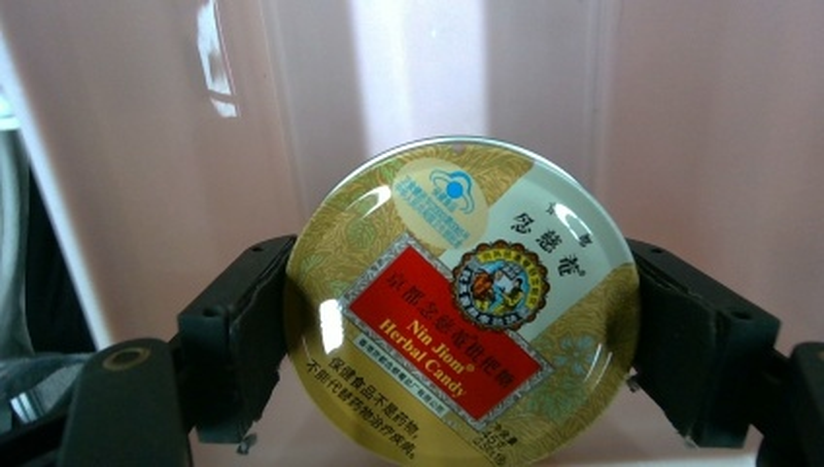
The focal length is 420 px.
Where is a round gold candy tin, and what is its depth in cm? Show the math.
Location: (463, 292)
Opposite edges: (288, 301), (636, 301)
Size in pixels = 636 − 288 = 348 px
Actual size ≈ 6.3 cm
Distance = focal length × actual size / size in pixels = 420 × 6.3 / 348 = 7.6 cm
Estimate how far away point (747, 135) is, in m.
0.20
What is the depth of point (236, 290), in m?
0.07
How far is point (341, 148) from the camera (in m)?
0.20
